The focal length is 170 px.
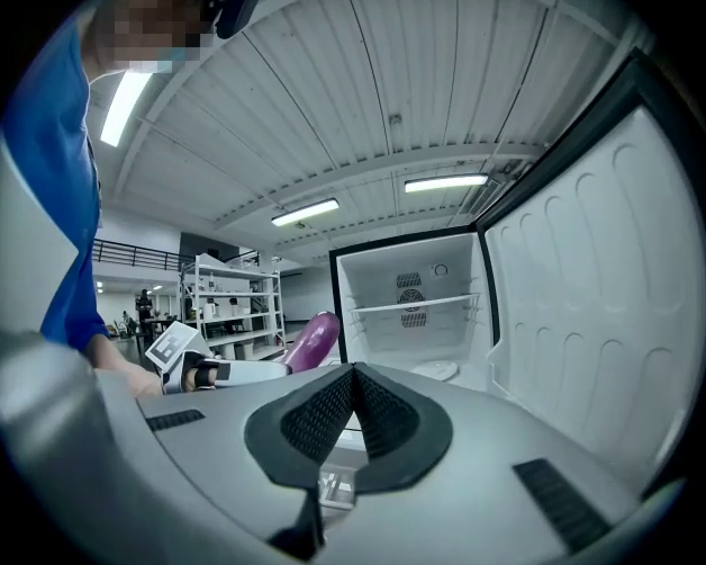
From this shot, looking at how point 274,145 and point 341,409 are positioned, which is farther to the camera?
point 274,145

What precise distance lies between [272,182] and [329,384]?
2846 millimetres

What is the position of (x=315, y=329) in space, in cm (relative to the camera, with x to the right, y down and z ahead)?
(-4.9, 6.0, 21.3)

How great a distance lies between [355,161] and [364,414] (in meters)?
2.541

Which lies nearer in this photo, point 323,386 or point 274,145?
point 323,386

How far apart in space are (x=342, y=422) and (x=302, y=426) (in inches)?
1.63

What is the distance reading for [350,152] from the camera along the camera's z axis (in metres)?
1.811

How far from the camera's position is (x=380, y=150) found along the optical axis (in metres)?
1.798

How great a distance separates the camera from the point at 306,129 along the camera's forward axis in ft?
4.605

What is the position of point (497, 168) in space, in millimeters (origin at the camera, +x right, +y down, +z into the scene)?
(2173, -1722, 1794)

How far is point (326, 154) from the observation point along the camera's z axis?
5.961 feet

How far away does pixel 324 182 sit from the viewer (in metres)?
2.195

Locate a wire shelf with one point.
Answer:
(410,305)

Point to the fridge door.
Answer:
[595, 297]

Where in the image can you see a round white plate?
(434, 368)

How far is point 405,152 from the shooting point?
1.854 m

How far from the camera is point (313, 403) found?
0.071m

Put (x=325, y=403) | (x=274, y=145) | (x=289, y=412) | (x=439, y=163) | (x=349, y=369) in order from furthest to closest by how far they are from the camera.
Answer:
(x=439, y=163) > (x=274, y=145) > (x=349, y=369) > (x=325, y=403) > (x=289, y=412)

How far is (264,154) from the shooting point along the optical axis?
5.323 ft

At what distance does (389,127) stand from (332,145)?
68.6 centimetres
